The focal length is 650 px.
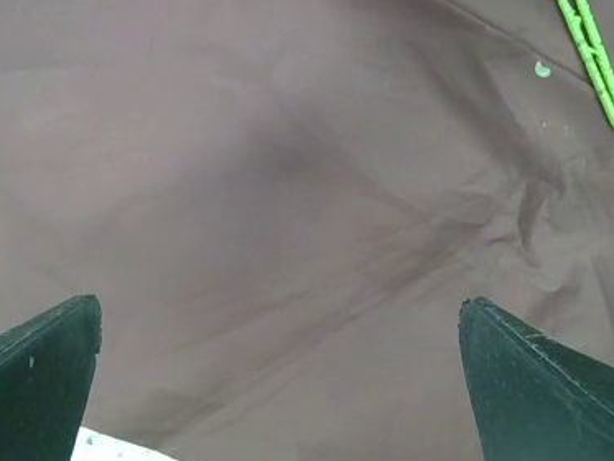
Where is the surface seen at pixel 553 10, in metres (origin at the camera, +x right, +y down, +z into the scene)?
(0.131, -0.116, 0.339)

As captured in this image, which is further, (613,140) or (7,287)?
(613,140)

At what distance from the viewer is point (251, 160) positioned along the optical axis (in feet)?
1.07

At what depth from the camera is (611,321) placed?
366 millimetres

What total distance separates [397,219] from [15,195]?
19.2cm

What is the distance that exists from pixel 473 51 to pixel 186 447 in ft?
0.84

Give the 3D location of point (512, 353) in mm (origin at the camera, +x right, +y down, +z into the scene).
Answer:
(36, 22, 114)

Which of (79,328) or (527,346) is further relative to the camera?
(79,328)

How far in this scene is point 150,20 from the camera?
0.31 m

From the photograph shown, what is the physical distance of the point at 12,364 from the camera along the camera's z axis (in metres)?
0.11

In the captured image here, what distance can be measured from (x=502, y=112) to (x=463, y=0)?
62 millimetres

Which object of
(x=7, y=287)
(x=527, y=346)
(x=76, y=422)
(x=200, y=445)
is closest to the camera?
(x=527, y=346)

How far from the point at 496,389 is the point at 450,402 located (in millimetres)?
248

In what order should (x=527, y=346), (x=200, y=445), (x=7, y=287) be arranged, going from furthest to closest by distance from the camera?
1. (x=200, y=445)
2. (x=7, y=287)
3. (x=527, y=346)

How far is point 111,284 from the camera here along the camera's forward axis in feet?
1.06

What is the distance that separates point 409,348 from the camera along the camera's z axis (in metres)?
0.35

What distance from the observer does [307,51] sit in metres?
0.32

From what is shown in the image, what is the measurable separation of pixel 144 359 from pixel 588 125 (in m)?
0.27

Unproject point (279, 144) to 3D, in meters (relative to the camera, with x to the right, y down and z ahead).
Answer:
(-0.014, -0.044, 0.327)

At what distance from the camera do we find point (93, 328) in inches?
5.86

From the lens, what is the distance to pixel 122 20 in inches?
12.15

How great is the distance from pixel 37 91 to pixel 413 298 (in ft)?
0.71

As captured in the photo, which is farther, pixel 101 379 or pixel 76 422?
pixel 101 379
